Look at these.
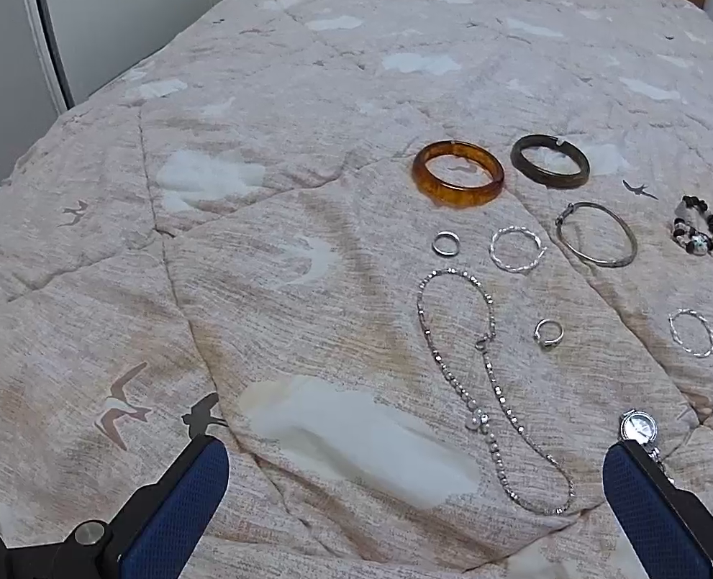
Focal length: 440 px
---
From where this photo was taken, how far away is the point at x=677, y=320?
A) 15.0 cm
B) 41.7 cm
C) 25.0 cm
C) 25.0 cm
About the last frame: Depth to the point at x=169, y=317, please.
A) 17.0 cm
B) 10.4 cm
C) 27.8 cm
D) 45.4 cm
C) 27.8 cm
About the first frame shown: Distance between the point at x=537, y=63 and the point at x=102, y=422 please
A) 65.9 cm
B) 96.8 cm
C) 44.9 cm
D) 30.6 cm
A) 65.9 cm
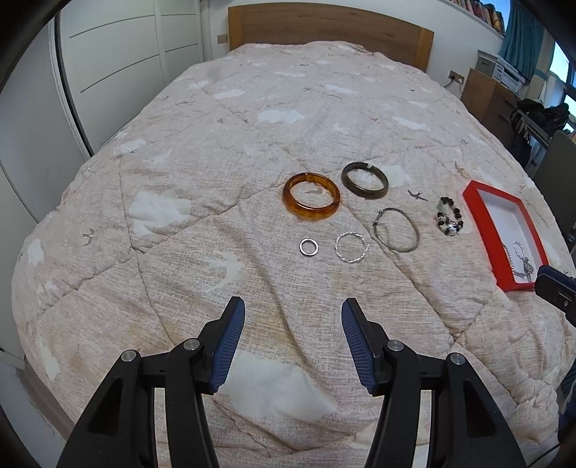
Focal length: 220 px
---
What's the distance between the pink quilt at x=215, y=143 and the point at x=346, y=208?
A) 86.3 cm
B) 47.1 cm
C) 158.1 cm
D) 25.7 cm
D) 25.7 cm
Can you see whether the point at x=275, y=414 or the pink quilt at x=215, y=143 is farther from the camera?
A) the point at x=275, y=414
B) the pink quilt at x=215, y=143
B) the pink quilt at x=215, y=143
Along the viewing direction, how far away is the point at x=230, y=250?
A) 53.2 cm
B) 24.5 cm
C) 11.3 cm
B) 24.5 cm
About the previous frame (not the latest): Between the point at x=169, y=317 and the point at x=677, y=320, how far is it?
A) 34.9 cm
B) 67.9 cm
A) 34.9 cm
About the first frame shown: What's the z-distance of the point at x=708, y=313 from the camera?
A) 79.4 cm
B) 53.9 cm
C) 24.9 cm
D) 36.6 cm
C) 24.9 cm
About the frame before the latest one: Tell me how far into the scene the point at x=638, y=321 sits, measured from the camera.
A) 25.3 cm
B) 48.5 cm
A) 25.3 cm
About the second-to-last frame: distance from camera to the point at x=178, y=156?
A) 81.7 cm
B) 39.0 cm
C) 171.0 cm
B) 39.0 cm
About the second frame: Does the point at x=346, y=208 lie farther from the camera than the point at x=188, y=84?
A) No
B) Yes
A) No
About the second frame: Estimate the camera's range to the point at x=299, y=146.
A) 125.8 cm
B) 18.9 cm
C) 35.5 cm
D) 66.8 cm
C) 35.5 cm
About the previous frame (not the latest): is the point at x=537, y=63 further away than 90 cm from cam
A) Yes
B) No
B) No
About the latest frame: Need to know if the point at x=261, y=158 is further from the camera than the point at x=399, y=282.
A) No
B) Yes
B) Yes
